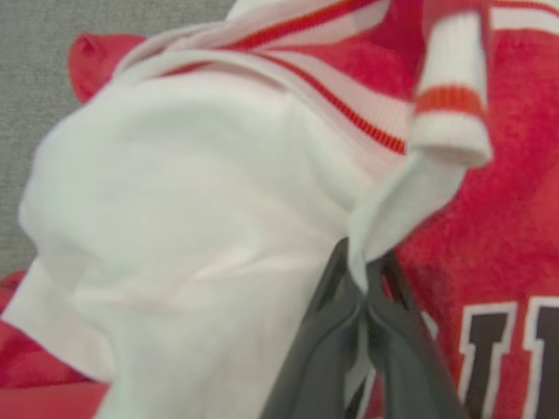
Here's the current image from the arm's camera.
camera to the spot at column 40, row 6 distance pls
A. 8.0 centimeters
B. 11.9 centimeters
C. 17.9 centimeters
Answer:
C
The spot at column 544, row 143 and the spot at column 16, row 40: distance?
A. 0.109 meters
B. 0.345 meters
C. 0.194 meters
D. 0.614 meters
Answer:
C
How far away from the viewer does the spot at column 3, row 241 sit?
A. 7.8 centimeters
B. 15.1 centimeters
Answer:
B
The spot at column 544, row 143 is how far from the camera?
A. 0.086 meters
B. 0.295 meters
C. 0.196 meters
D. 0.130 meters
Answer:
A
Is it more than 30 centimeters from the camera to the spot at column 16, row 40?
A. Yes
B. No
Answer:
B
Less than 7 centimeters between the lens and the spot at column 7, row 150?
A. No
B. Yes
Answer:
A
